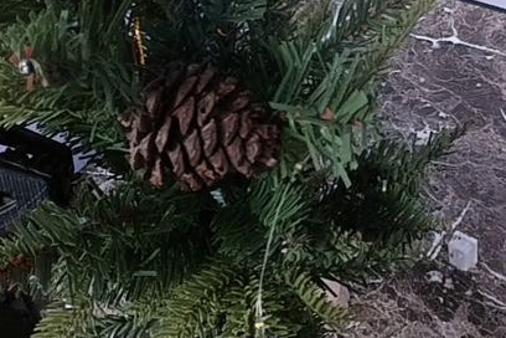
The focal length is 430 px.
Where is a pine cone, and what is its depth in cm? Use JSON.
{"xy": [199, 129], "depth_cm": 11.2}
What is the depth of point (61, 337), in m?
0.140
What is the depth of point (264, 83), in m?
0.132
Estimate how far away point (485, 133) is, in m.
0.409
